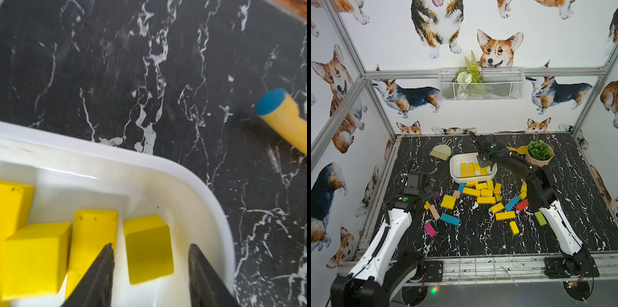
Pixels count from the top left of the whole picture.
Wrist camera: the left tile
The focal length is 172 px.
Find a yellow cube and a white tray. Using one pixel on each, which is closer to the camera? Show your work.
Yellow cube: pixel (146, 249), depth ≈ 10.9 cm
White tray: pixel (200, 186), depth ≈ 8.8 cm
Comparison: 8.8 < 10.9
Answer: white tray
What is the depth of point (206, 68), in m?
0.168
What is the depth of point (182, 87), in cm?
16.1
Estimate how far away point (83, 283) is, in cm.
6.4
